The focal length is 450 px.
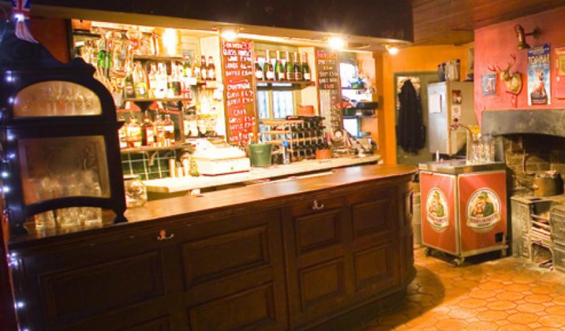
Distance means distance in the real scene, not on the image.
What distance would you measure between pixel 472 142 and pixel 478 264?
1.38m

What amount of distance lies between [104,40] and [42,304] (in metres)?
2.77

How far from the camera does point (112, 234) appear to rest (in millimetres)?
2365

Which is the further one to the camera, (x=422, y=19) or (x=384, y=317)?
(x=422, y=19)

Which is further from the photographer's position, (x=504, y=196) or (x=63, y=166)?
(x=504, y=196)

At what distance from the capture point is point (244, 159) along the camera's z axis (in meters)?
5.05

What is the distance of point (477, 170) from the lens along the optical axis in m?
4.76

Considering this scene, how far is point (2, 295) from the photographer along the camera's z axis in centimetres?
218

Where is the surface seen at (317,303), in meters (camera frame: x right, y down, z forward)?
(0.25, 1.00, 3.24)

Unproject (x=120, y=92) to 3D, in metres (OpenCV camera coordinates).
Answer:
(-1.59, -0.71, 4.41)

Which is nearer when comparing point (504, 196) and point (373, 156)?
point (504, 196)

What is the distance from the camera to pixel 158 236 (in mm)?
2527

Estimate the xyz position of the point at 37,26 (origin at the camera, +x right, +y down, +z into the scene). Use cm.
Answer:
(-166, -94, 307)

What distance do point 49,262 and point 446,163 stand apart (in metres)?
4.09

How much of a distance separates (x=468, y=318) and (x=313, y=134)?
327 cm

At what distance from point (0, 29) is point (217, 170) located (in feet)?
8.24

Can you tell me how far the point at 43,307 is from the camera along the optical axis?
222 centimetres

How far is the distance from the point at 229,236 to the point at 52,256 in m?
0.99

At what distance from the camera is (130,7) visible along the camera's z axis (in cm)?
255

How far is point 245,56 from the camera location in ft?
18.6

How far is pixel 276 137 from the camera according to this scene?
233 inches

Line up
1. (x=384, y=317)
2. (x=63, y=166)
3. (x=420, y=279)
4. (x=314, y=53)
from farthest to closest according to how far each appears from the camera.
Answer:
(x=314, y=53) > (x=420, y=279) > (x=384, y=317) > (x=63, y=166)

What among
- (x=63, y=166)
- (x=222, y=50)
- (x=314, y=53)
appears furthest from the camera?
(x=314, y=53)
